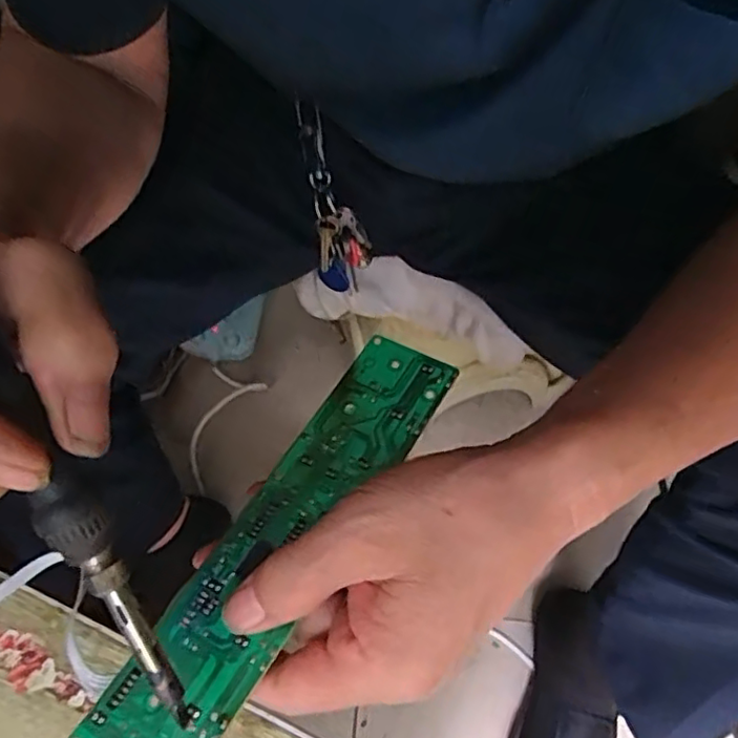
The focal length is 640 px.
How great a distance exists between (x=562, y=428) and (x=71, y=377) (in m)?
0.171

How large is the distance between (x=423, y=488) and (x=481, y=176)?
0.253 m

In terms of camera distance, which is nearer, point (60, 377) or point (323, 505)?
point (60, 377)

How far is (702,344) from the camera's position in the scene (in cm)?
28.1

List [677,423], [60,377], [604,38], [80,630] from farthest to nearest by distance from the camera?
[80,630] → [604,38] → [677,423] → [60,377]

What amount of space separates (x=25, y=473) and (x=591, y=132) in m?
0.308

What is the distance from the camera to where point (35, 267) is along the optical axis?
19.5 centimetres

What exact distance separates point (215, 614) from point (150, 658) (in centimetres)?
4.7

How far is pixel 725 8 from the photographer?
250 millimetres

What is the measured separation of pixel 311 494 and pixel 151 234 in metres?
0.250

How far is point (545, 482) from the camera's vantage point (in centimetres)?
22.9

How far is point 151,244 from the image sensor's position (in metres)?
0.432

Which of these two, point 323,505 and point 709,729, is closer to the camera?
point 323,505

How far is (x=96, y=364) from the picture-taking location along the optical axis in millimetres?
192

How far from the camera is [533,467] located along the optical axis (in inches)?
9.02

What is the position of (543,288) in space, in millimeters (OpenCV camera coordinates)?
(122, -56, 457)

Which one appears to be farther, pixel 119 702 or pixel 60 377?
pixel 119 702

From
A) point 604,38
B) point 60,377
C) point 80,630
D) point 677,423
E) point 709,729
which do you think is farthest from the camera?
point 709,729

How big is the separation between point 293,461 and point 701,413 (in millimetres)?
164

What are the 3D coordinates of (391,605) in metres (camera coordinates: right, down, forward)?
(0.007, 0.079, 0.212)

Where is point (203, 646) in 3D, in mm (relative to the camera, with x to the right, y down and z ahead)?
(-62, 103, 236)

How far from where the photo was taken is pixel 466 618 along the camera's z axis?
215mm

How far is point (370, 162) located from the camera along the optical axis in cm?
46.6
